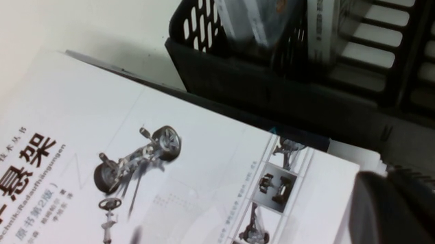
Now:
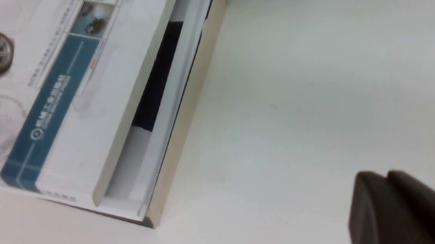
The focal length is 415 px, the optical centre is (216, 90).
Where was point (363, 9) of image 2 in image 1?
out of view
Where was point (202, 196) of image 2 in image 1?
out of view
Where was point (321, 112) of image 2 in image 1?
out of view
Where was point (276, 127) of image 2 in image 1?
out of view
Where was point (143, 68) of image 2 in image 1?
out of view
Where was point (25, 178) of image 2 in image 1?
out of view
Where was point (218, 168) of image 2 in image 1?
out of view
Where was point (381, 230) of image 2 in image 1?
on the gripper
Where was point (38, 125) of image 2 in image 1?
out of view
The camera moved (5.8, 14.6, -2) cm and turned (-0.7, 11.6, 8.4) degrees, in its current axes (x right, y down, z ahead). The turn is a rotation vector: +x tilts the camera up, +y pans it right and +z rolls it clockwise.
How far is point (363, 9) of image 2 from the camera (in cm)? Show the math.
Same point in image 1: out of view, so can't triangulate
Depth: about 34.3 cm
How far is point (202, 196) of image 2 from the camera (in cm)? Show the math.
Same point in image 1: out of view, so can't triangulate
Depth: about 28.6 cm
